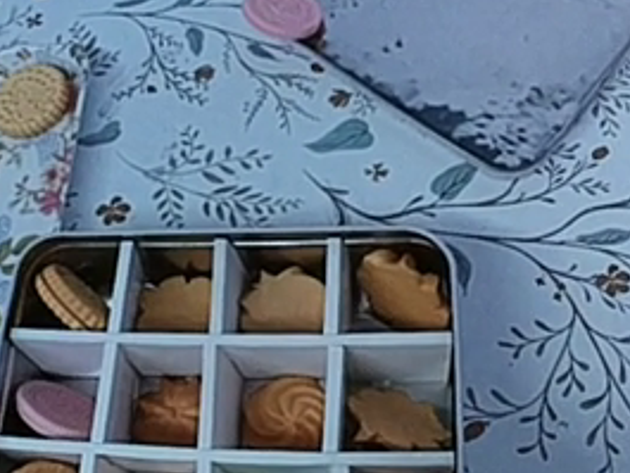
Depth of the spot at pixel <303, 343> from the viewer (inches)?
about 12.0 inches

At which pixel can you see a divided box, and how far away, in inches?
<234, 246>, 13.0 inches

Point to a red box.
not in the image

